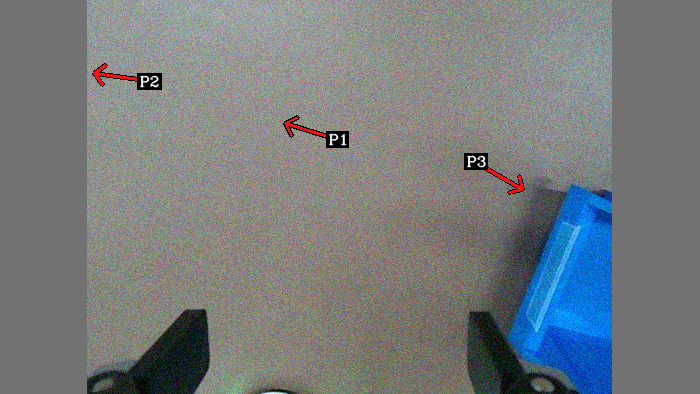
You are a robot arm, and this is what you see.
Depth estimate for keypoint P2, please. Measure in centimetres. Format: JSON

{"estimate_cm": 61.2}

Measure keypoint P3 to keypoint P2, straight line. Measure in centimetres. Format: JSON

{"estimate_cm": 61.8}

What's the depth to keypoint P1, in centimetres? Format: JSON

{"estimate_cm": 61.4}

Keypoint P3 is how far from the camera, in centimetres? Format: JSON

{"estimate_cm": 61.7}

